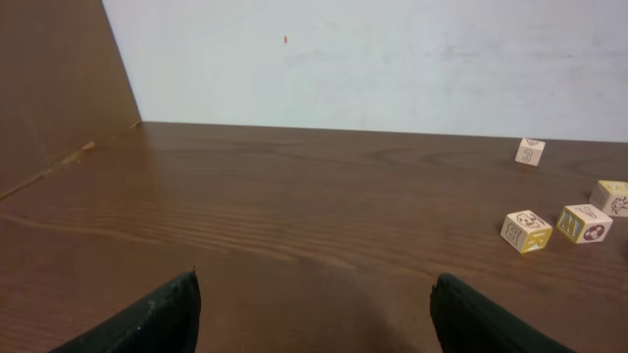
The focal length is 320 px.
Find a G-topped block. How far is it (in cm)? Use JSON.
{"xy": [526, 230], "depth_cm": 31.4}
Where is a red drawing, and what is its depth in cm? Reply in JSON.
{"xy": [594, 231], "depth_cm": 32.6}
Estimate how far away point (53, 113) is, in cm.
52.2
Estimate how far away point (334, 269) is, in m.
0.32
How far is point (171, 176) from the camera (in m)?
0.50
